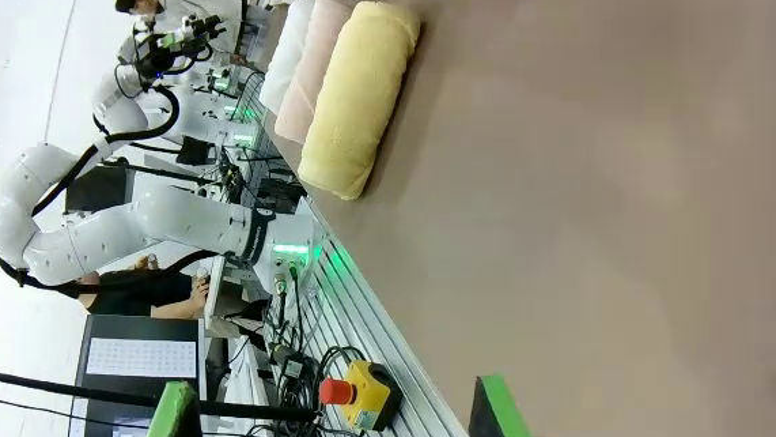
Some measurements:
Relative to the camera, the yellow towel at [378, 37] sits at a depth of 46 centimetres.
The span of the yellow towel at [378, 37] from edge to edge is 8 centimetres.
